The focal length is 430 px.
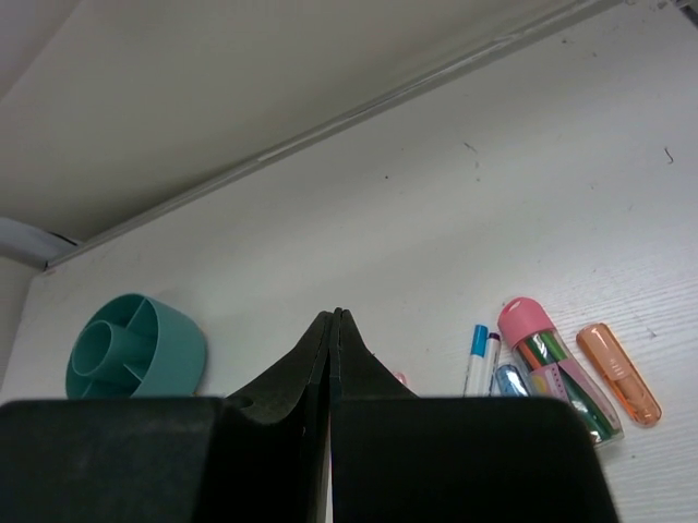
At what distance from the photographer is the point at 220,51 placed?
535 mm

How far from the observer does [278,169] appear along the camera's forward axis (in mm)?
650

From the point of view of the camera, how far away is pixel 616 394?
34.3cm

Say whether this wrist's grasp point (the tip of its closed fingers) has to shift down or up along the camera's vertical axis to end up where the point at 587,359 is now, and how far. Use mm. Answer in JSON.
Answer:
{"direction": "down", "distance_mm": 62}

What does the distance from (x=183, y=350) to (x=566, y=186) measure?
0.457m

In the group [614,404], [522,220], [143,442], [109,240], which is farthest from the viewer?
[109,240]

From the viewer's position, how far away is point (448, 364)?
0.417 m

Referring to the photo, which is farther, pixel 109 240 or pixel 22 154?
pixel 109 240

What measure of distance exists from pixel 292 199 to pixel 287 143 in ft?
0.398

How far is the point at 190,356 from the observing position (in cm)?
50.7

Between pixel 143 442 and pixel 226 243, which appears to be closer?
pixel 143 442

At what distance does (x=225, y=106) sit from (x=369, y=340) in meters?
0.396

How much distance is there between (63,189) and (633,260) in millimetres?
832

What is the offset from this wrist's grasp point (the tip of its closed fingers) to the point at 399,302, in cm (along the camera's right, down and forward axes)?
(5.8, 2.2, 31.9)

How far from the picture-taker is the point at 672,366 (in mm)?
340

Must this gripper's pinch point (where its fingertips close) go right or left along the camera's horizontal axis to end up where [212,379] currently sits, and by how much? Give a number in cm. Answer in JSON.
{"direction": "left", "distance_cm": 16.7}

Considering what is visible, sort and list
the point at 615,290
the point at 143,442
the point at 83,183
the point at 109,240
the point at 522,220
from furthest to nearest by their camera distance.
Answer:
1. the point at 109,240
2. the point at 83,183
3. the point at 522,220
4. the point at 615,290
5. the point at 143,442

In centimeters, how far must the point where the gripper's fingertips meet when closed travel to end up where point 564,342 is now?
30.6

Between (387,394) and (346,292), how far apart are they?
0.424 metres

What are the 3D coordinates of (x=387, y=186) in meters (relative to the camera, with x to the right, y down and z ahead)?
(0.046, -0.098, 0.544)

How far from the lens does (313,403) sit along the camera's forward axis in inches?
2.98

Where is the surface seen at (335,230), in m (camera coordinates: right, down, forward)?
(-0.020, -0.043, 0.550)

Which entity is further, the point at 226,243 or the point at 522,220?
the point at 226,243

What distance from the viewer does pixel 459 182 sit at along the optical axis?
50.0 cm

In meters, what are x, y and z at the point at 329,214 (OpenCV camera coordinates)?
(-0.028, -0.066, 0.565)

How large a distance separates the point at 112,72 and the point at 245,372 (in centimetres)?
41.0

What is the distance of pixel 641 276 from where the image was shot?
377 mm
